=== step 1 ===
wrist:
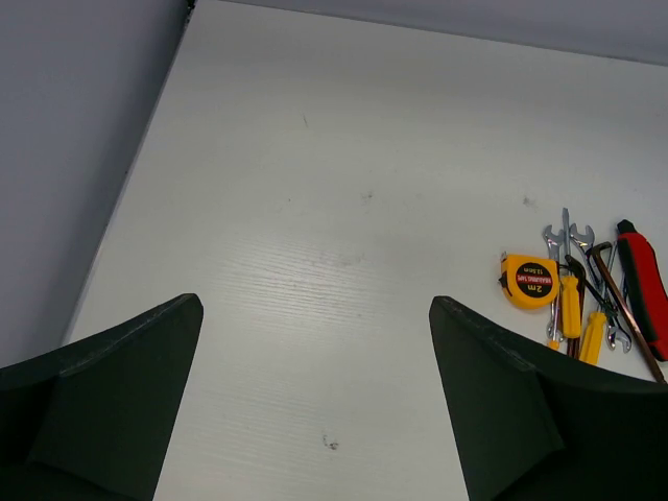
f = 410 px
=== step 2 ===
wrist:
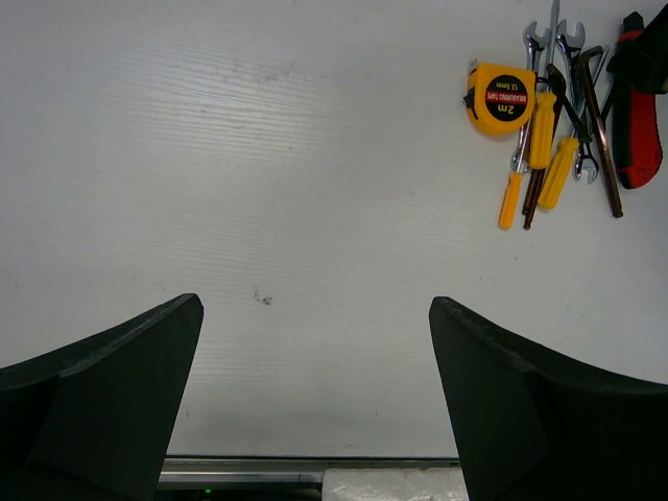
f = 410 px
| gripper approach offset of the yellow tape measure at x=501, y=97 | 243 millimetres |
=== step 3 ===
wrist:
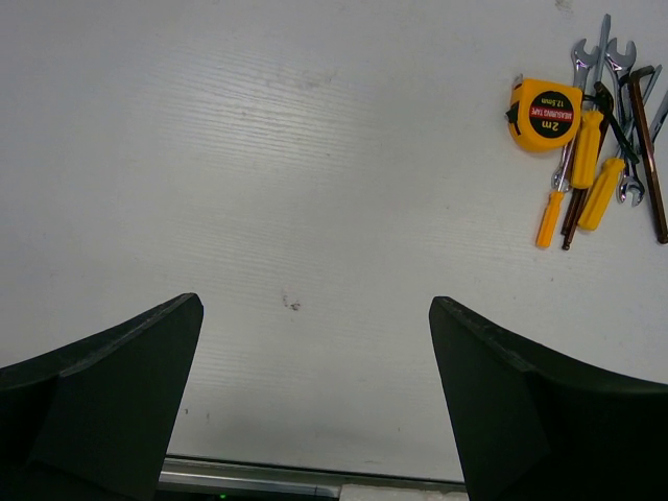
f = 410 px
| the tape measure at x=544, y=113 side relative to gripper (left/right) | Right |
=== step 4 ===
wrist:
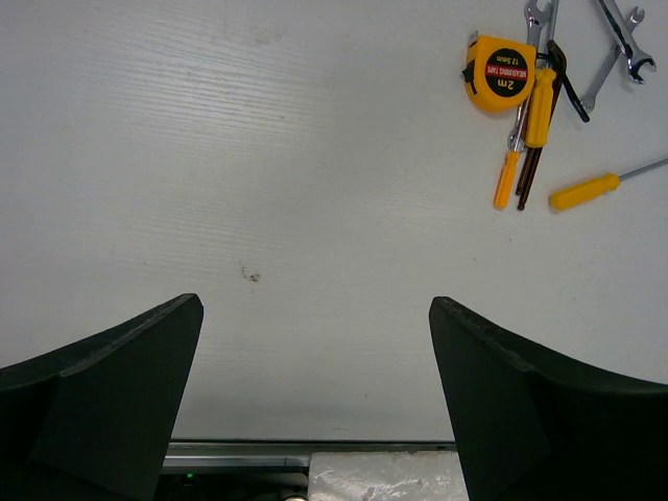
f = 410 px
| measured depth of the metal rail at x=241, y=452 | 342 millimetres |
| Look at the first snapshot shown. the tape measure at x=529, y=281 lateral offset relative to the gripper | 217 millimetres right |
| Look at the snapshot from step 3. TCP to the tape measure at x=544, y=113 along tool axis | 225 millimetres |
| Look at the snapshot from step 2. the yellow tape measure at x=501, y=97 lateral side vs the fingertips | Right |
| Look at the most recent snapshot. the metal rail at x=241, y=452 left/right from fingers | 69 millimetres left |
